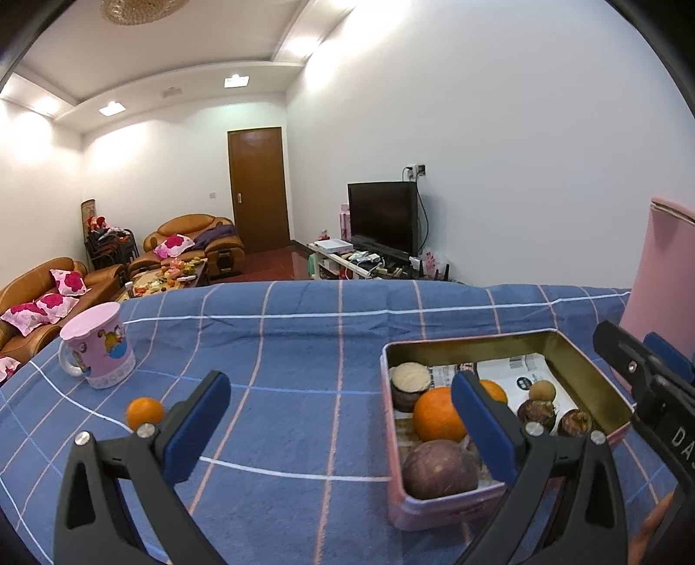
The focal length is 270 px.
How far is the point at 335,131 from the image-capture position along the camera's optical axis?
231.0 centimetres

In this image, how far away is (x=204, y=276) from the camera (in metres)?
2.02

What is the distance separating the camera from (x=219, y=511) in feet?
0.40

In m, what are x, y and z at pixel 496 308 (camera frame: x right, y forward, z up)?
(0.182, 0.270, -0.013)

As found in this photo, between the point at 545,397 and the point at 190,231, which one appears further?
the point at 190,231

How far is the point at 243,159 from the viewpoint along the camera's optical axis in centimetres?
361.7

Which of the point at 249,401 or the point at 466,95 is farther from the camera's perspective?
the point at 466,95

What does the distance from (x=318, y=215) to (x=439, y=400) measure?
10.589 feet

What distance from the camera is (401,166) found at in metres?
1.63

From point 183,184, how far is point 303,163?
1893mm

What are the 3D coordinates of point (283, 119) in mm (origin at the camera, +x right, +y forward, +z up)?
(-930, 3639, 2959)

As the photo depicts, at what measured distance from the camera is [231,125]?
10.885 feet

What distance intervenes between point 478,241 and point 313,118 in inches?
103.05

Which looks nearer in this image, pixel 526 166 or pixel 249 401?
pixel 249 401

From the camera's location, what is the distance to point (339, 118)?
2.19m

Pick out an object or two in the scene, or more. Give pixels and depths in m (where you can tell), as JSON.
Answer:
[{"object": "pink cartoon mug", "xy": [99, 351]}, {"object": "pink rectangular metal tin", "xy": [439, 509], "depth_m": 0.096}, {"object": "blue checked tablecloth", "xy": [304, 348], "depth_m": 0.281}, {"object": "loose small orange", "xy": [144, 412], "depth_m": 0.170}]

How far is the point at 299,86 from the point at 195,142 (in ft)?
5.88

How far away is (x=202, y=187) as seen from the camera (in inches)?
136.04
